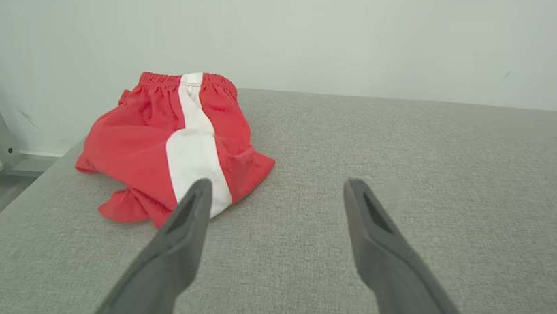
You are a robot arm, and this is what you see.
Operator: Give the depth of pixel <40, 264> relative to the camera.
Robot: ~9.1 inches
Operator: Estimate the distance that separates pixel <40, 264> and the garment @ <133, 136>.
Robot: ~4.5 inches
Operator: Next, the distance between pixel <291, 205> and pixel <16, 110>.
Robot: ~31.3 inches
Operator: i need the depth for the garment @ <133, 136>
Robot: ~10.9 inches
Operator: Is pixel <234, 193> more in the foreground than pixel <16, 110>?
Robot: yes
